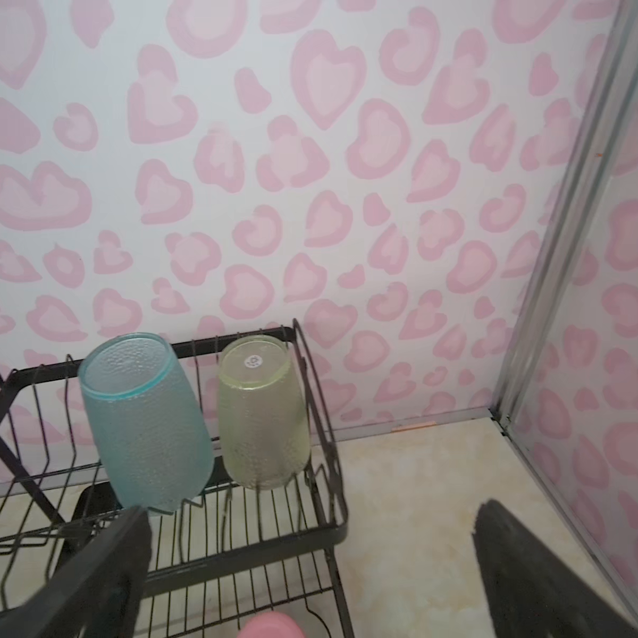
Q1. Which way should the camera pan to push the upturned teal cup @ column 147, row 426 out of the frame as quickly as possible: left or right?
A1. right

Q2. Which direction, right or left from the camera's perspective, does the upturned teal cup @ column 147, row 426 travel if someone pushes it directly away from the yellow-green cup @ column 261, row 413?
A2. left

